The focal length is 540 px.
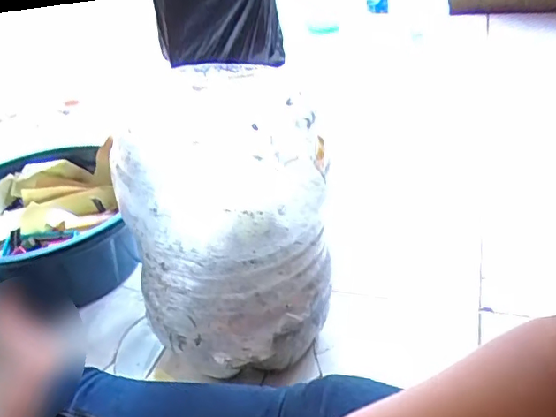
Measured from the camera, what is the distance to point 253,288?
0.57 metres

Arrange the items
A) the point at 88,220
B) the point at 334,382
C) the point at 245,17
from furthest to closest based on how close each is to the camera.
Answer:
the point at 245,17 > the point at 88,220 > the point at 334,382

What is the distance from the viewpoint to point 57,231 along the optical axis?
2.790ft

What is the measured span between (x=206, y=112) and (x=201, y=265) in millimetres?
239

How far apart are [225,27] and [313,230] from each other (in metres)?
0.96

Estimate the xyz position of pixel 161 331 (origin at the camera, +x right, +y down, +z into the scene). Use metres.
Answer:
(-0.139, 0.147, 0.641)

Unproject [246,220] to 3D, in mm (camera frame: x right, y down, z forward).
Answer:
(-31, 11, 515)

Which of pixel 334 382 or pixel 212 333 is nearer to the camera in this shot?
pixel 334 382

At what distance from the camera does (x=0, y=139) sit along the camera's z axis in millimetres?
1699

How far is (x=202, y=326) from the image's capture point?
59.7 cm

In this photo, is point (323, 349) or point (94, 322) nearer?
point (323, 349)

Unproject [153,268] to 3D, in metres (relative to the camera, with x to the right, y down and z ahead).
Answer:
(-0.139, 0.066, 0.597)

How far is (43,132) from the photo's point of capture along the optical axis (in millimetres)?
1682

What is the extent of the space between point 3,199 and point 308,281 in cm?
61.2

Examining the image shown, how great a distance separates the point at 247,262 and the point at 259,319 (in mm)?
83

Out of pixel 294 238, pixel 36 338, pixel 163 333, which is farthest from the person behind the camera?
pixel 36 338

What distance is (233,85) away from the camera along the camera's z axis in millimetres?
633

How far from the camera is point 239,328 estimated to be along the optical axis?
593mm

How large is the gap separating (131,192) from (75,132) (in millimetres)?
1230

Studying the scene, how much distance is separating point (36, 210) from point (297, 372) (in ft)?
1.62

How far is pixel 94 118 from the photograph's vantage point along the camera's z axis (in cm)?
168.3

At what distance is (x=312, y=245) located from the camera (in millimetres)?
604
